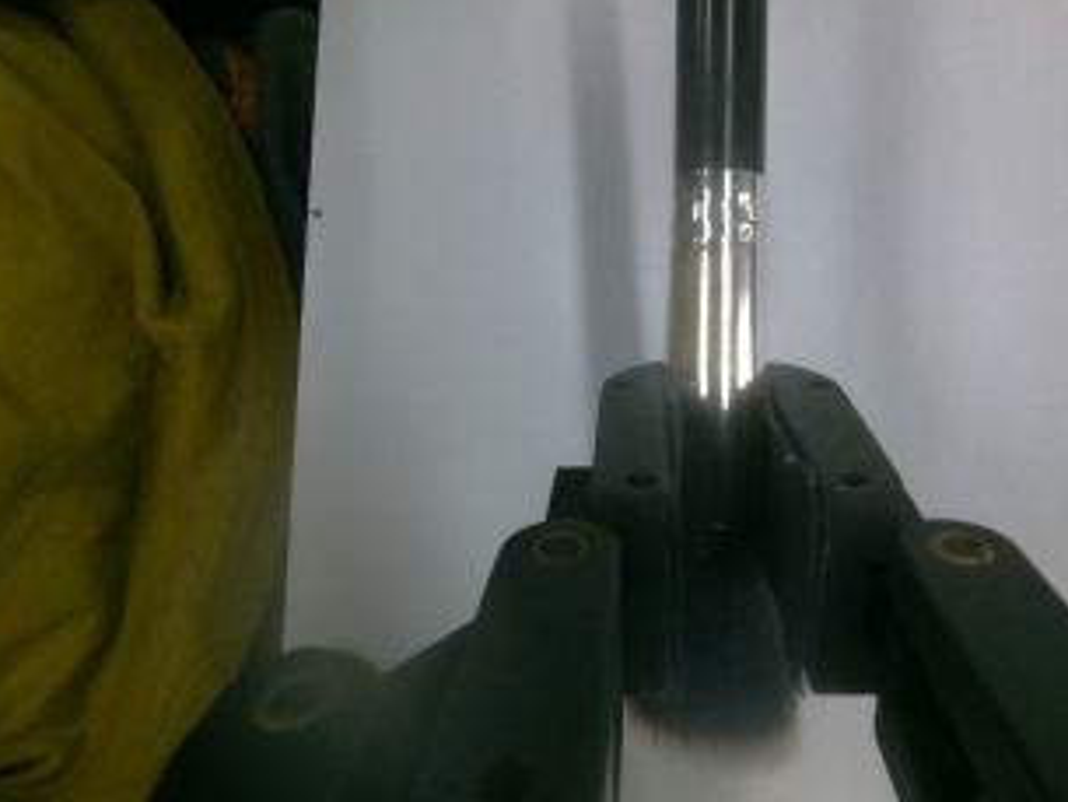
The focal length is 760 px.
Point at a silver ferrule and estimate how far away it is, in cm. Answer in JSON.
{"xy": [716, 194], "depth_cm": 8.3}
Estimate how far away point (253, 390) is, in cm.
23.5
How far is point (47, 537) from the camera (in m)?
0.209
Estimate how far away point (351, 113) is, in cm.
17.6
